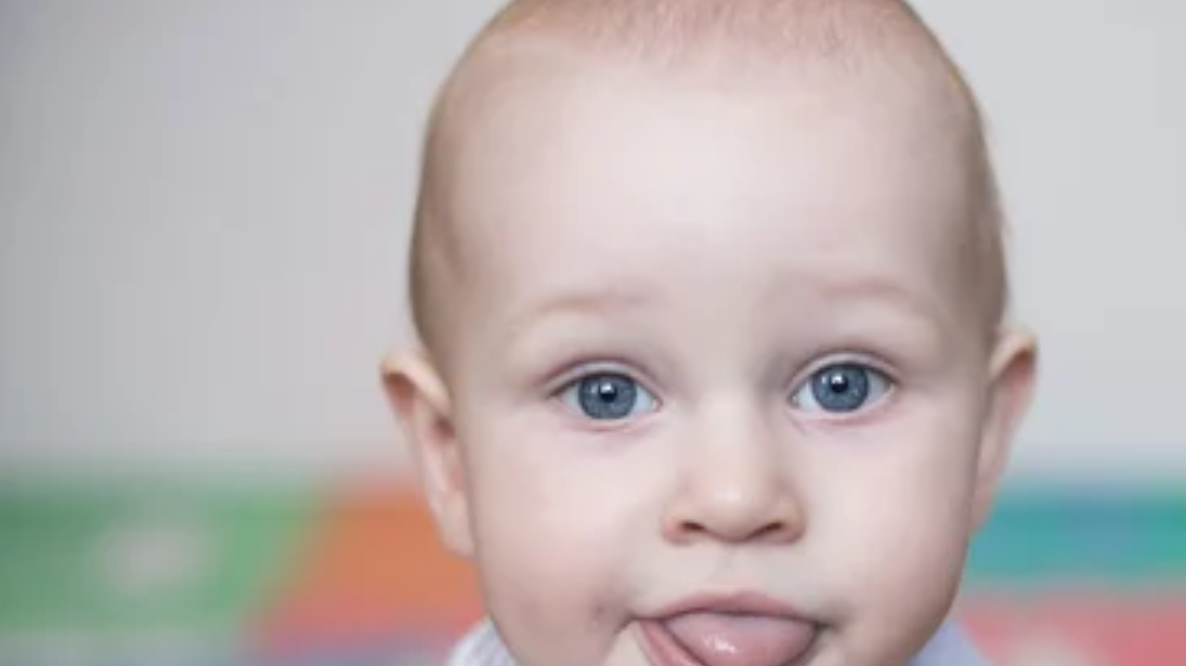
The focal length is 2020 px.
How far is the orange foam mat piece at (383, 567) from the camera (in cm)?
168.0
